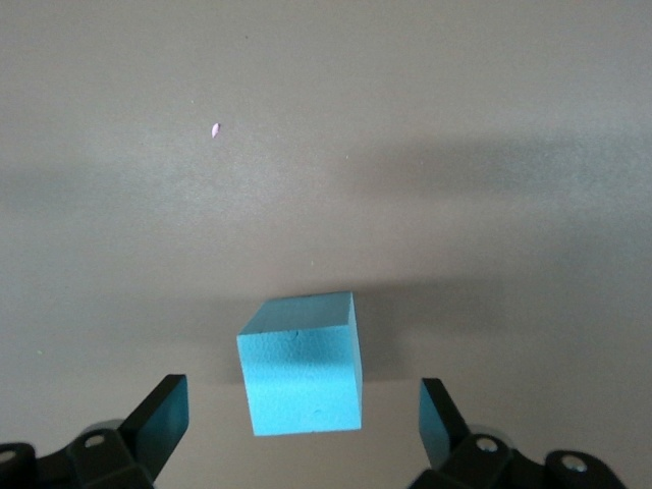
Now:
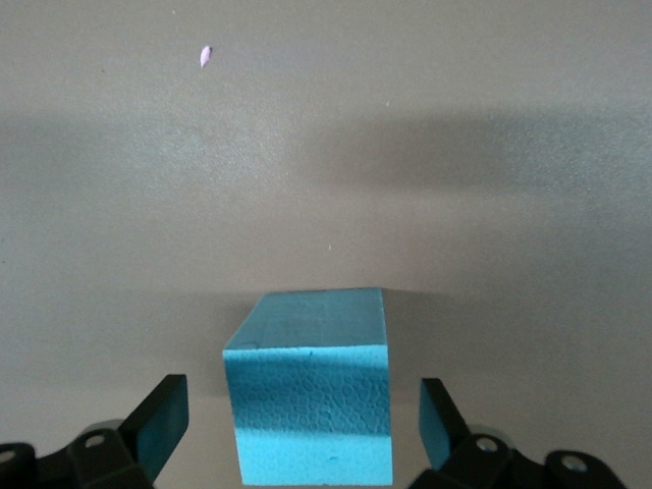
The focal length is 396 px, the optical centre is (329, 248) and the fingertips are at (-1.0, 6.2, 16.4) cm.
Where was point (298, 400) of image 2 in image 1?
[290, 368]
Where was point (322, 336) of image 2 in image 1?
[305, 323]
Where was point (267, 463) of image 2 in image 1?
[271, 417]
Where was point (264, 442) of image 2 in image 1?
[268, 402]
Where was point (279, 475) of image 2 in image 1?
[280, 426]
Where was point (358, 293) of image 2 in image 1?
[334, 295]
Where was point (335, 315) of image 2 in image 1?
[316, 310]
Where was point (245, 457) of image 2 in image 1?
[255, 414]
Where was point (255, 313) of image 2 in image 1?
[258, 313]
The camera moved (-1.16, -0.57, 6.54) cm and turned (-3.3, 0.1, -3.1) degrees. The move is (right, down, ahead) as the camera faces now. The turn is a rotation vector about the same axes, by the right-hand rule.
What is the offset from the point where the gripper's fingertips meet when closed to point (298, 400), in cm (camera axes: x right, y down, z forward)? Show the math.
In image 1: (290, 368)
Lens distortion: small
Corrected for the turn = (290, 368) rotated by (3.3, -0.1, 3.1) degrees = (284, 341)
Parallax in y = 341 - 400 = -59 px
Pixels from centre = 341 - 248 = 93 px
Depth = (focal length * move down - pixels from centre * move ahead) / parallax = (396 * (-0.57) - 93 * 6.54) / (-59) = (-225.72 - 608.22) / (-59) = -833.94 / (-59) = 14.1 cm
Right of the camera = (x - centre x) * depth / focal length = (298 - 329) * 14.1 / 396 = -1.1 cm
Down from the camera = (y - centre y) * depth / focal length = (400 - 248) * 14.1 / 396 = 5.4 cm
From the fingertips = (right, down, depth) - fingertips = (-1.1, 5.4, 14.1) - (-1.0, 6.2, 16.4) = (-0.1, -0.8, -2.3) cm
Would closing now pinch that exact spot? maybe
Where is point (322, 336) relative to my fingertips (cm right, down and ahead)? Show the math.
In image 1: (305, 323)
Lens distortion: small
Corrected for the turn = (305, 323) rotated by (3.3, -0.1, 3.1) degrees = (301, 298)
Parallax in y = 298 - 336 = -38 px
Pixels from centre = 298 - 248 = 50 px
Depth = (focal length * move down - pixels from centre * move ahead) / parallax = (396 * (-0.57) - 50 * 6.54) / (-38) = (-225.72 - 327) / (-38) = -552.72 / (-38) = 14.5 cm
Right of the camera = (x - centre x) * depth / focal length = (322 - 329) * 14.5 / 396 = -0.3 cm
Down from the camera = (y - centre y) * depth / focal length = (336 - 248) * 14.5 / 396 = 3.2 cm
From the fingertips = (right, down, depth) - fingertips = (-0.3, 3.2, 14.5) - (-1.0, 6.2, 16.4) = (0.7, -3.0, -1.9) cm
Would closing now pinch that exact spot? no
